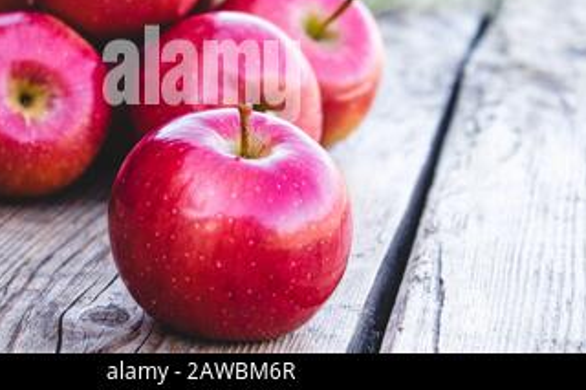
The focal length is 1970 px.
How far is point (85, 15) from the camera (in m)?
0.71
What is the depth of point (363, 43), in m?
0.75
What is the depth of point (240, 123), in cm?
60.2
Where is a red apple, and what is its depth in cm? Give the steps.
Position in the image: (229, 226)
Edge pixels: (112, 196), (348, 253)
Size in the image = √((348 - 112)² + (253 - 196)²) = 243 px
True size ≈ 7.3 cm
Distance from the camera = focal length · true size / size in the image = 1970 · 7.3 / 243 = 59.2 cm
